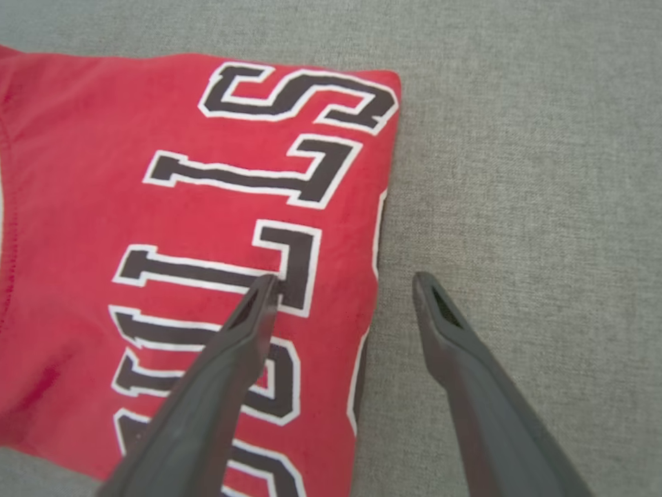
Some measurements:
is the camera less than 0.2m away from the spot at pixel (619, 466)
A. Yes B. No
A

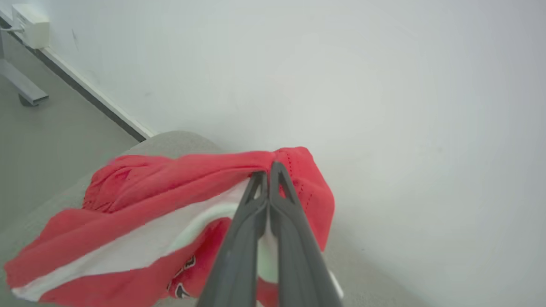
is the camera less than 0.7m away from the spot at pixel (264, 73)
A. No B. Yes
B

